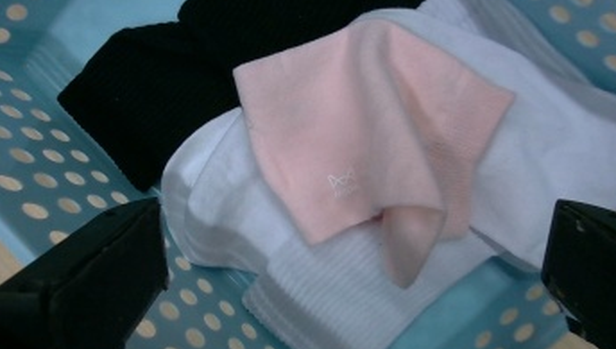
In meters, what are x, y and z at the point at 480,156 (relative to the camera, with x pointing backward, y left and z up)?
(-0.153, -0.069, 0.007)

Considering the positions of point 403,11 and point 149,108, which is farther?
point 149,108

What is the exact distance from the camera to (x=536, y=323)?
14.8 centimetres

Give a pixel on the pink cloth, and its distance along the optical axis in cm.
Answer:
(371,140), 14.3 cm

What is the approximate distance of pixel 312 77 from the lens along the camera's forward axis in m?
0.165

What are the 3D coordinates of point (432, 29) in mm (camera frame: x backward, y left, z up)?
(-167, -54, 62)

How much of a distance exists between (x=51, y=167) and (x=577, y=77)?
0.236 meters

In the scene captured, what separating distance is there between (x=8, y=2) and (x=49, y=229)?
0.126 metres

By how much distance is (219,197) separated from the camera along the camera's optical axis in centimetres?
19.2

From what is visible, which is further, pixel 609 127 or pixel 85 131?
pixel 85 131

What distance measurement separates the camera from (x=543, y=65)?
0.170 m

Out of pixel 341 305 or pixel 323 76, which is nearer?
pixel 323 76

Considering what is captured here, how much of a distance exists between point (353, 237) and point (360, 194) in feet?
0.076

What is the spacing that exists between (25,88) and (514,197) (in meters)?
0.245

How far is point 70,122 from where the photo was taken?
21.3 centimetres

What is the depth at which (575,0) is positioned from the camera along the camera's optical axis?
148mm

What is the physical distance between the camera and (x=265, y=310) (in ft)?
0.626

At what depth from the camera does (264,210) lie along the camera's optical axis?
0.197 meters
